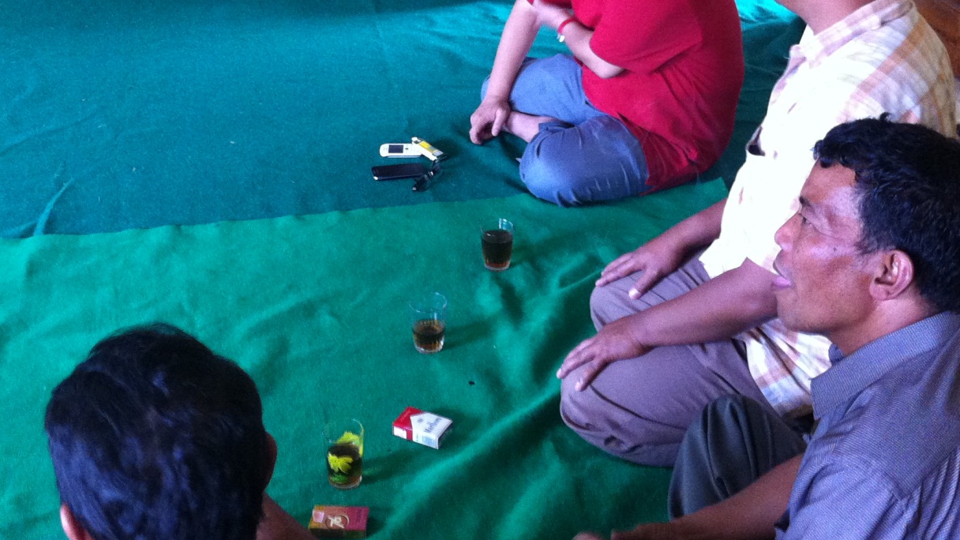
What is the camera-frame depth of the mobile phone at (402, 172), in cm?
341.2
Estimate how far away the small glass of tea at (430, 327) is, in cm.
271.0
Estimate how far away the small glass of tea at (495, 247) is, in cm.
299.9
